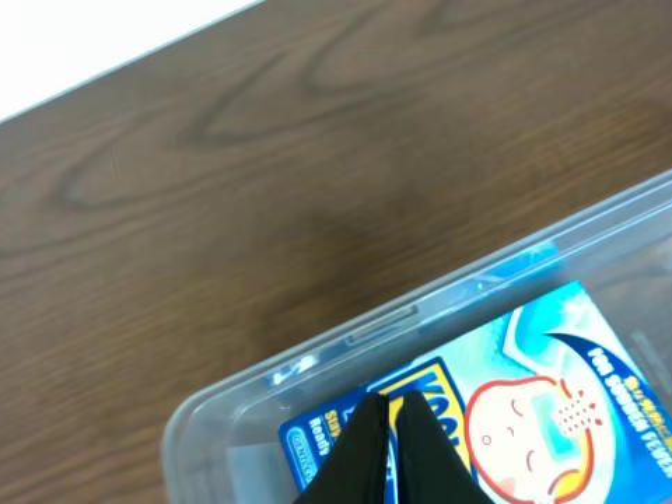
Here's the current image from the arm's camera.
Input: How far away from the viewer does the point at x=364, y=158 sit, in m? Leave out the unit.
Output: 0.316
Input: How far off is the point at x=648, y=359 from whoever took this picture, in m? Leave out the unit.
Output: 0.231
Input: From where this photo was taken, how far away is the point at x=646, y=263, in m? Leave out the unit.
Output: 0.247
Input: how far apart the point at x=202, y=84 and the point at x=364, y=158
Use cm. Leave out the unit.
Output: 15.4
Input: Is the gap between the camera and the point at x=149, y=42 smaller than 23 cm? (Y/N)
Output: N
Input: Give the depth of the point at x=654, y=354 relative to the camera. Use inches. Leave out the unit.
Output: 9.1
